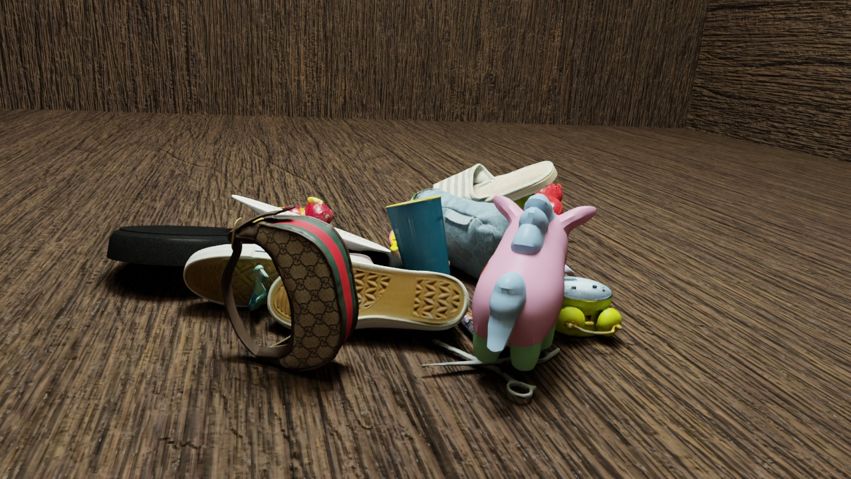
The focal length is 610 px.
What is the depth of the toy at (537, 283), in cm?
66.0
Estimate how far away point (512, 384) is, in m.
0.652
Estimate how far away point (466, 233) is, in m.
0.867
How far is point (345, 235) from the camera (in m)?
0.892
